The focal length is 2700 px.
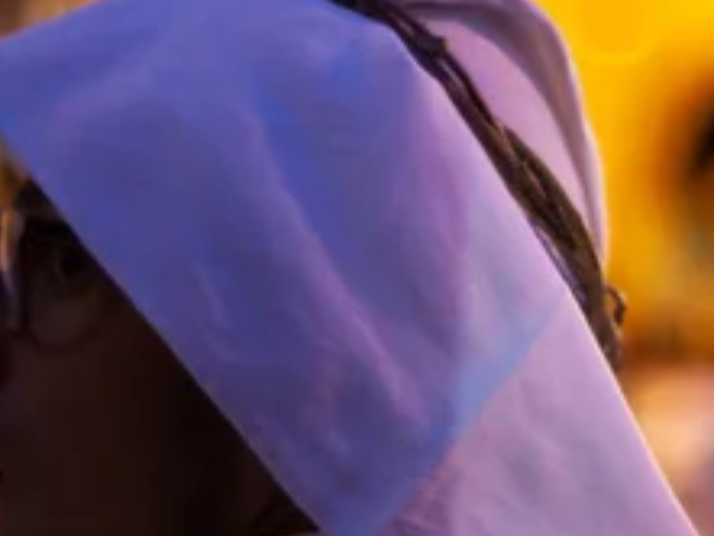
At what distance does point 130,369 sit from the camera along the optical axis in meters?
1.94

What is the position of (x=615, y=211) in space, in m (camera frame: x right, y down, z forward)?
(2.42, -0.53, 25.26)

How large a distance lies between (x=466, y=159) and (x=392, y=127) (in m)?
0.06

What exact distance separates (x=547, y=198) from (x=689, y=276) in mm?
20427

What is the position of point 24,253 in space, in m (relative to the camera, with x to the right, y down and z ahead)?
(-0.24, -0.01, 1.99)

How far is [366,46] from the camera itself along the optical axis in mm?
1876

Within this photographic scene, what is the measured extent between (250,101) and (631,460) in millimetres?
356

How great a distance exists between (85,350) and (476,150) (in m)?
0.32

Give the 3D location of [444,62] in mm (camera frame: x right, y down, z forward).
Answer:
(62, -146, 1929)

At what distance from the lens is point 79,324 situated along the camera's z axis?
1.95 m

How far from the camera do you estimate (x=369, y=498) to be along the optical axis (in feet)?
5.79

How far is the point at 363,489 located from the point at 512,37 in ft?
1.54

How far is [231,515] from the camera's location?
6.30ft

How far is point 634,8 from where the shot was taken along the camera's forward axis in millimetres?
25417

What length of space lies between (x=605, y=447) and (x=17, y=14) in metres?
12.8

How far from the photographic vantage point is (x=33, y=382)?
197 cm

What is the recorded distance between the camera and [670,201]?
25.0m

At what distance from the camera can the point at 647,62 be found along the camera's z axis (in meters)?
25.4
